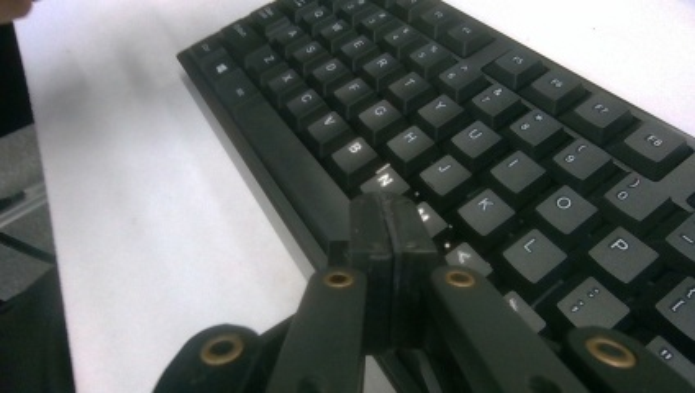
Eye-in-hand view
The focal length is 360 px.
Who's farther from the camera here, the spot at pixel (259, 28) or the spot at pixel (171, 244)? The spot at pixel (259, 28)
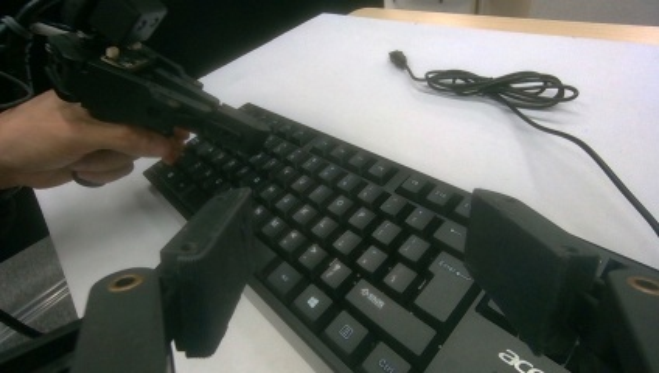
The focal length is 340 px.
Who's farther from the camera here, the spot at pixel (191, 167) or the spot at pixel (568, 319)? The spot at pixel (191, 167)
